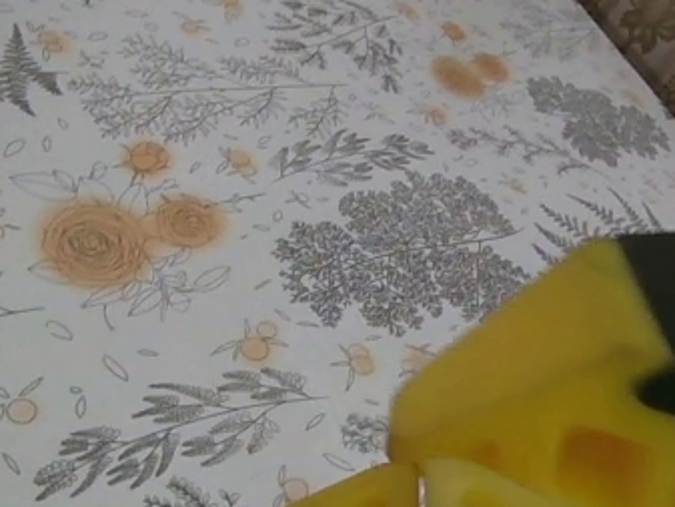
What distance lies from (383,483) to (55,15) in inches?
14.85

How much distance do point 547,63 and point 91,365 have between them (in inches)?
16.73

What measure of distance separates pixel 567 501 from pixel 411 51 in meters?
0.46

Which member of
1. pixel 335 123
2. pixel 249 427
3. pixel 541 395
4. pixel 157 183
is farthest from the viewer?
pixel 335 123

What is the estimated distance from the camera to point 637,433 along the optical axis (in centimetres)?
7.9

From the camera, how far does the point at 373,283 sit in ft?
1.23

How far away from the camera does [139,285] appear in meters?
0.32

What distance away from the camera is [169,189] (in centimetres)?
36.1

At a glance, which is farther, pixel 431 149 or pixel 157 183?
pixel 431 149

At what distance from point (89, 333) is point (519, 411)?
24.5 cm

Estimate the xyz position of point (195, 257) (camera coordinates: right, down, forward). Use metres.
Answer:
(-0.060, 0.001, 0.343)

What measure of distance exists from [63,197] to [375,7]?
0.28m

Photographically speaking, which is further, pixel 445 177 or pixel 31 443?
pixel 445 177

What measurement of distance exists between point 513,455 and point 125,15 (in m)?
0.39

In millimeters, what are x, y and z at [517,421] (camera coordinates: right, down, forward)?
(20, 19, 86)

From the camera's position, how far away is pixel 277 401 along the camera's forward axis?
0.32 meters

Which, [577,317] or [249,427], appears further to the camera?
[249,427]

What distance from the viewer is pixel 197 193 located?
0.37 metres

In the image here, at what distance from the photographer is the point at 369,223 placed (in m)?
0.40

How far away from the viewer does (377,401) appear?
0.33 m

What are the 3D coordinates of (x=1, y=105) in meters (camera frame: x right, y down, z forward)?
(-0.147, -0.065, 0.353)

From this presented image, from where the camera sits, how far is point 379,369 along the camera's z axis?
0.34m

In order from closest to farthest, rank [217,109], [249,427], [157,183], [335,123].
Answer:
[249,427] < [157,183] < [217,109] < [335,123]
